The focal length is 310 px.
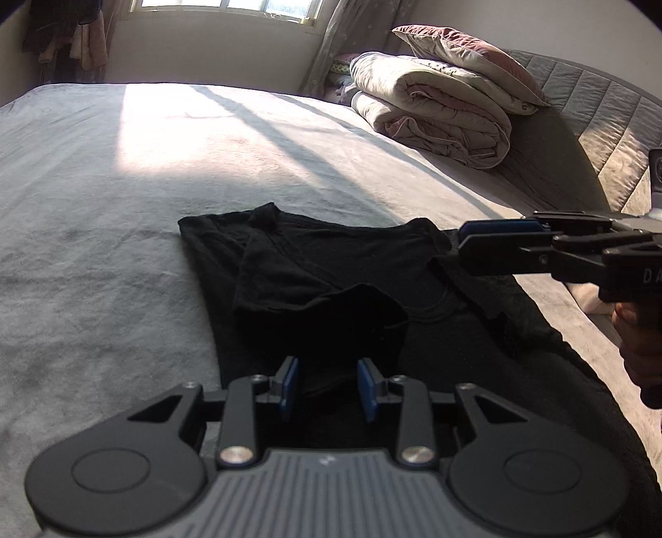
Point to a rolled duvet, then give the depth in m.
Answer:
(435,120), 0.880 m

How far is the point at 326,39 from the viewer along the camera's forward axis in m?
1.719

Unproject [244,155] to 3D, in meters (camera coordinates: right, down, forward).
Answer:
(-0.125, -0.168, 0.421)

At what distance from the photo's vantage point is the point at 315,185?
396 millimetres

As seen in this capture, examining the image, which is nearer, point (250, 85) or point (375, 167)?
point (375, 167)

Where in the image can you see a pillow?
(467, 62)

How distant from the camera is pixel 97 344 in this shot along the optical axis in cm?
13.4

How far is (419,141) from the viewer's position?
890 mm

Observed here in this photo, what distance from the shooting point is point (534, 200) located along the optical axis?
0.872 m

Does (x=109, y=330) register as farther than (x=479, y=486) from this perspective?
Yes

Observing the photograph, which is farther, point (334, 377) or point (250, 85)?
point (250, 85)

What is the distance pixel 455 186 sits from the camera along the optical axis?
0.638m

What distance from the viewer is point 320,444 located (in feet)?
0.433

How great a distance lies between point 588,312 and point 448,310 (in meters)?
0.345

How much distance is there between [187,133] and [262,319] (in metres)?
0.438

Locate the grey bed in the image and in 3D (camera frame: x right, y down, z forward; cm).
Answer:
(123, 186), at (-22.1, -9.3, 27.1)

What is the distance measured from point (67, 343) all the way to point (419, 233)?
35.7 centimetres

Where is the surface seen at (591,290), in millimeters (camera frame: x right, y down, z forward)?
(421, 24, 369)

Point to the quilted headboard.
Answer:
(612, 124)

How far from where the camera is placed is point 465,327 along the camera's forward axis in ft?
0.796

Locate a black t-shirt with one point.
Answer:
[339, 282]

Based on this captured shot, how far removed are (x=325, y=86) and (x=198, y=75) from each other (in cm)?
92.0
